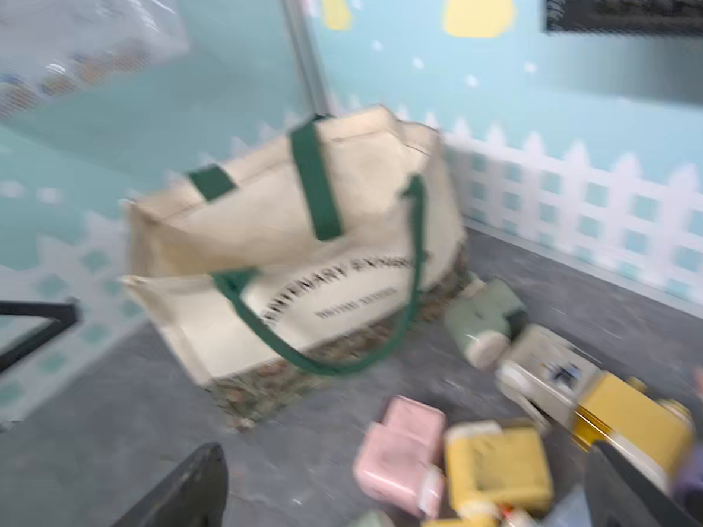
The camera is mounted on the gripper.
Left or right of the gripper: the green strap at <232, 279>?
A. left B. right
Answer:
A
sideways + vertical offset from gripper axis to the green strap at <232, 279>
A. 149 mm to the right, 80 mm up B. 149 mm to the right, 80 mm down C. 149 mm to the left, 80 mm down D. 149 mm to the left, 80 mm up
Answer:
C
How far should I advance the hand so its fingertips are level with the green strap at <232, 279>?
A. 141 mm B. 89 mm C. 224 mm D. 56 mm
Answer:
C
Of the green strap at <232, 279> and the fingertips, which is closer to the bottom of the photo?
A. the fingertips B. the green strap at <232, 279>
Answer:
A
